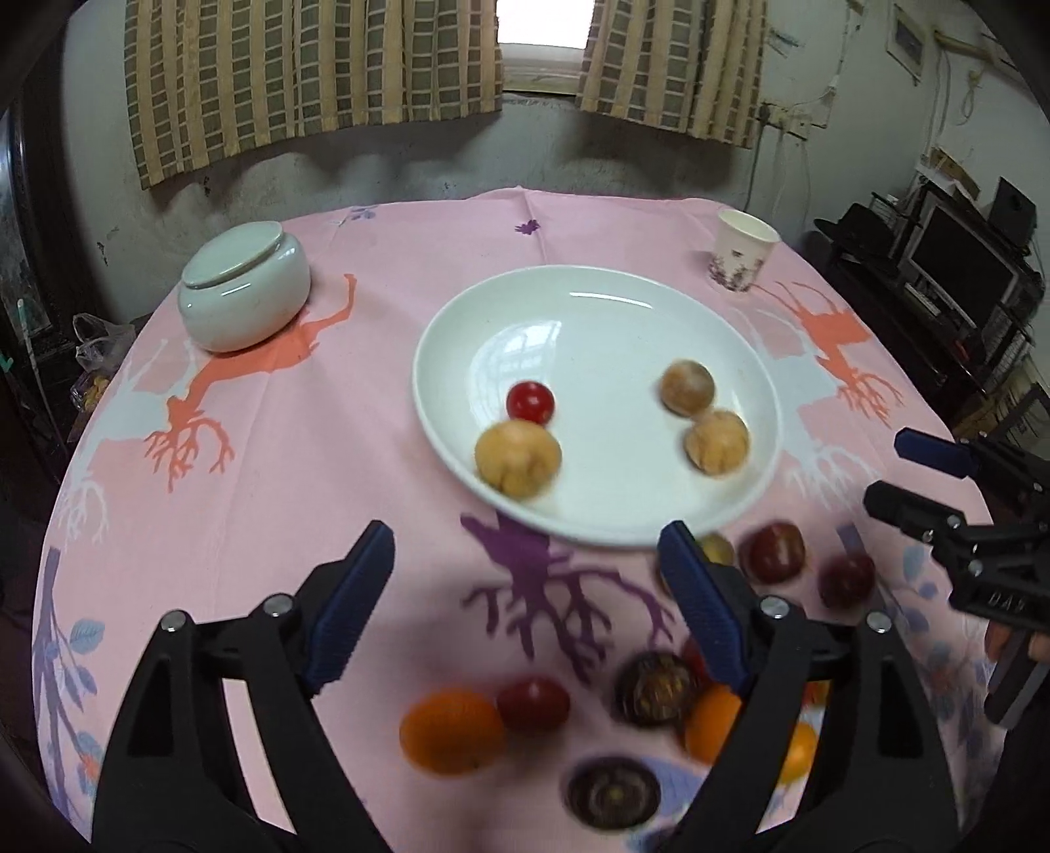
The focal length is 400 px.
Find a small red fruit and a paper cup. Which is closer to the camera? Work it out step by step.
Small red fruit: pixel (530, 402), depth ≈ 23.7 cm
Paper cup: pixel (742, 260), depth ≈ 35.1 cm
Compare the depths: 23.7 < 35.1
Closer: small red fruit
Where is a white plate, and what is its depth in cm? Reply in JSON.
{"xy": [591, 315], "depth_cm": 33.1}
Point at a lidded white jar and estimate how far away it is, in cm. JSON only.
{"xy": [245, 286], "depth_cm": 26.1}
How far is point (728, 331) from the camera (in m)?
0.300
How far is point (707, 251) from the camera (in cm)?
44.1
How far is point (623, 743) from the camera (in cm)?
14.2
